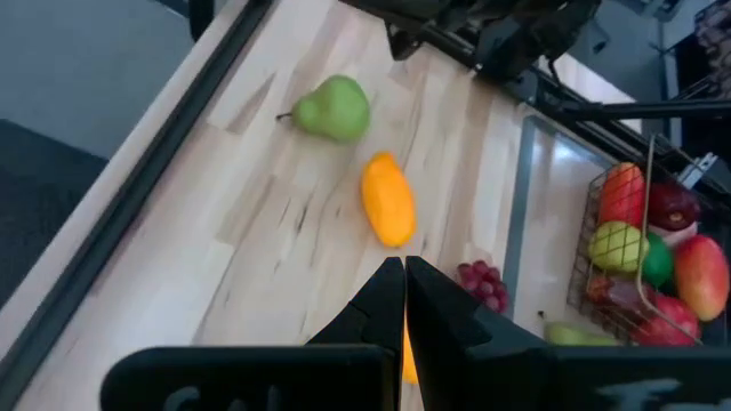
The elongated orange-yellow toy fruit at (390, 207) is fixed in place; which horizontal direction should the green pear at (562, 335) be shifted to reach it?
left
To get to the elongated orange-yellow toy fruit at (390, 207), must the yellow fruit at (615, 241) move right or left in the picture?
left
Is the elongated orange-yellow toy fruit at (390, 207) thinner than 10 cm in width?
yes
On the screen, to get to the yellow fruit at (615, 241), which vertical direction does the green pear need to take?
up
